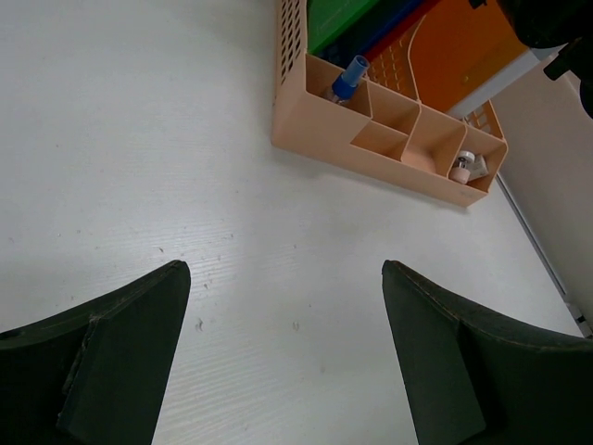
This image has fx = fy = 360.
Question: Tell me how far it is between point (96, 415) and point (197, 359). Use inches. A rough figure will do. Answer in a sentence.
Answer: My estimate is 9 inches.

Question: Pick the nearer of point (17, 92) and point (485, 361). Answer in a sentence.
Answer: Point (485, 361) is closest.

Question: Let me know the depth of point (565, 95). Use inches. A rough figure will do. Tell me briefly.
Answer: Estimated at 24 inches.

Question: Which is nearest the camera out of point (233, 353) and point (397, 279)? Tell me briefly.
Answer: Point (397, 279), I think.

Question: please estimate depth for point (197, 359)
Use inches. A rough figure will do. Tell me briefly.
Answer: Somewhere near 11 inches.

